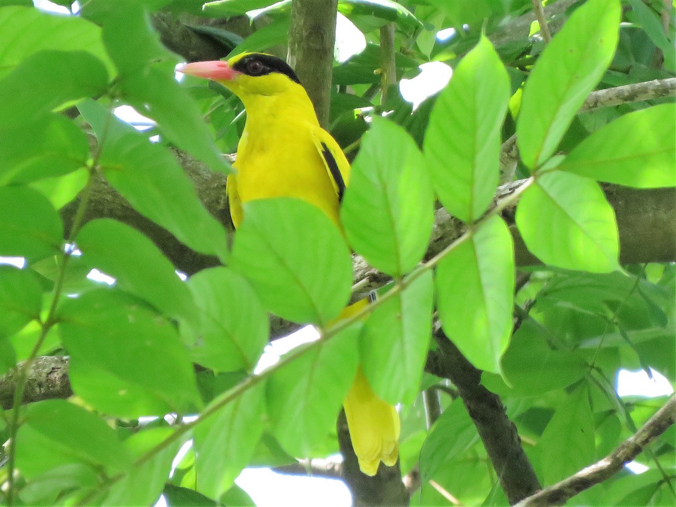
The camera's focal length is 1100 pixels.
camera-to-point at <406, 242> distance (inches) ... 22.0
sensor-to-sunlit leaf located at <388, 200> distance (inches) ... 21.8
range the green leaf located at <467, 134> to the sunlit leaf located at <388, 200> (inches) ... 2.0
camera-to-green leaf located at <467, 134> distance (inches) ... 21.8
distance the point at <120, 153> to the point at <406, 242> (inches) ... 5.9
straight-line distance the point at <596, 214> to the point at <29, 221> (inches) ... 11.3
